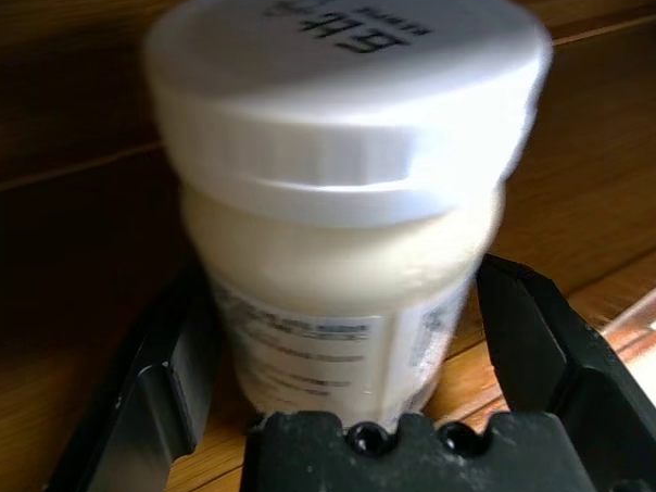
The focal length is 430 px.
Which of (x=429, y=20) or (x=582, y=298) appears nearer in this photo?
(x=429, y=20)

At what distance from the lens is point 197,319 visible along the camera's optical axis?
8.0cm

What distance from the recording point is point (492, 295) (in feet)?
0.30

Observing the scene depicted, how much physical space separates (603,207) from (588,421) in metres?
0.11

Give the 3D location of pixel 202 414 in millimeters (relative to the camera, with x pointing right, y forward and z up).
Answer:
(-24, 80, -32)

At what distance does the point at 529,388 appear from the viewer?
3.06 inches

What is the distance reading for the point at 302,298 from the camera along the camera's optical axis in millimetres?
65

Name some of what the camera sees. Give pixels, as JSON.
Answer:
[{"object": "shelved white bottle", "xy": [342, 191]}]

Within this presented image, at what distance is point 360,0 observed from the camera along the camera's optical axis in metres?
0.07

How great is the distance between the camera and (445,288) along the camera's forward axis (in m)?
0.07

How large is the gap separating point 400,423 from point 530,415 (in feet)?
0.06

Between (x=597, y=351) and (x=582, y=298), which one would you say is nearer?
(x=597, y=351)

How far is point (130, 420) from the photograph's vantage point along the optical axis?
64mm

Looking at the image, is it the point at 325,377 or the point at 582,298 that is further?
the point at 582,298

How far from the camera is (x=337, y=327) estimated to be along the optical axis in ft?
0.22

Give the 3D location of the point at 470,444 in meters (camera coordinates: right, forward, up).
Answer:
(0.020, 0.060, -0.028)

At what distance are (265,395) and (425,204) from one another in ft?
0.18
